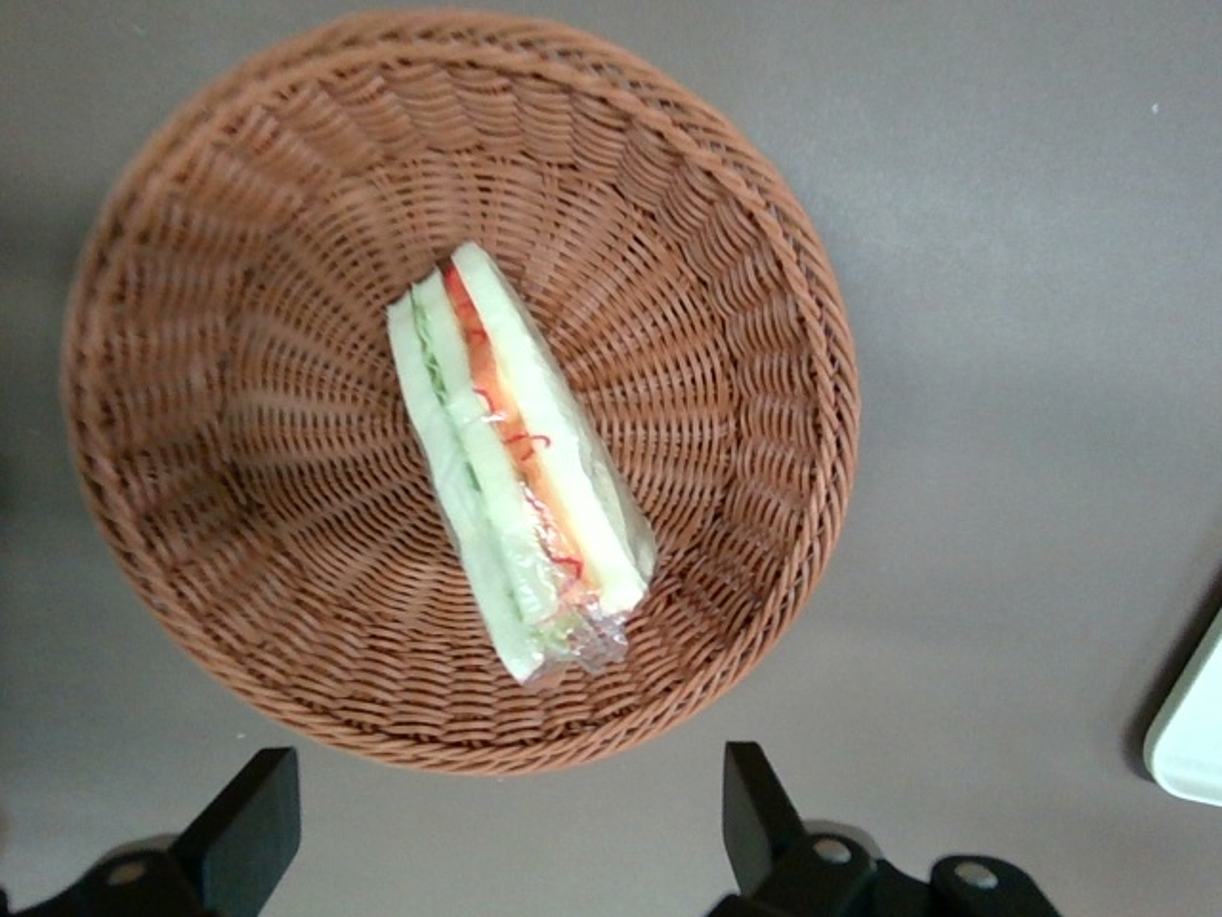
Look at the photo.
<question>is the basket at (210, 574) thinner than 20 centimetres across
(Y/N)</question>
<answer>N</answer>
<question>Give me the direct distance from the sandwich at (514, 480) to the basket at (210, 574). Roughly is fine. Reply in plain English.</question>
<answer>Straight-line distance, the sandwich at (514, 480) to the basket at (210, 574): 16 centimetres.</answer>
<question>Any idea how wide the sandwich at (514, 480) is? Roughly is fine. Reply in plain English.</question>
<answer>A gripper closing on the sandwich at (514, 480) needs an opening of about 6 centimetres.</answer>
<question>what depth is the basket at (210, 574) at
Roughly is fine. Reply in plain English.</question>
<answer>Along the camera's viewing axis, the basket at (210, 574) is 31 centimetres out.</answer>
